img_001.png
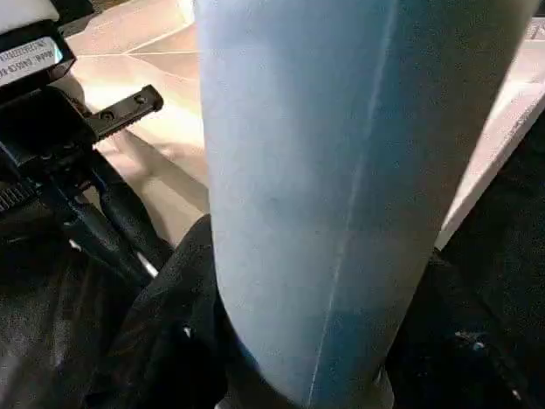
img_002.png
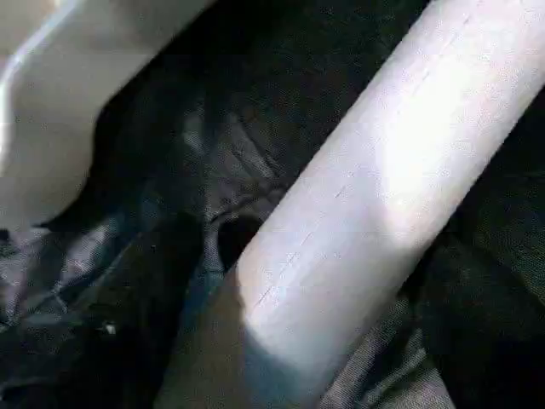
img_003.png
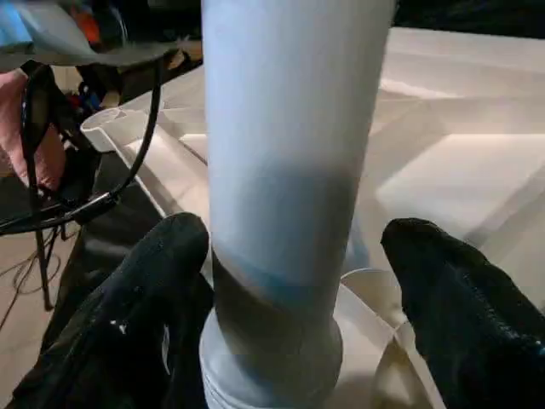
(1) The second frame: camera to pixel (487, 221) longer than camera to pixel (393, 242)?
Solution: yes
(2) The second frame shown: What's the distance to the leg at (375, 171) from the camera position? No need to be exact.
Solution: approx. 79 mm
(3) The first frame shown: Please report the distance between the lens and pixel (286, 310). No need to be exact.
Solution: approx. 60 mm
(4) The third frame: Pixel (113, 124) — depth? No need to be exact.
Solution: approx. 443 mm
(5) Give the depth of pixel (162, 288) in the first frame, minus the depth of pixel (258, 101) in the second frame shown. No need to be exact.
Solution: -54 mm
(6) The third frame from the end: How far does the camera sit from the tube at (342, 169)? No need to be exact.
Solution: approx. 46 mm
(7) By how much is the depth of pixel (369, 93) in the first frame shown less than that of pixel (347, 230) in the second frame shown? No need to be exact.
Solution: 36 mm
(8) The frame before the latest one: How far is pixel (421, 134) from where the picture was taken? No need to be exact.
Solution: approx. 79 mm
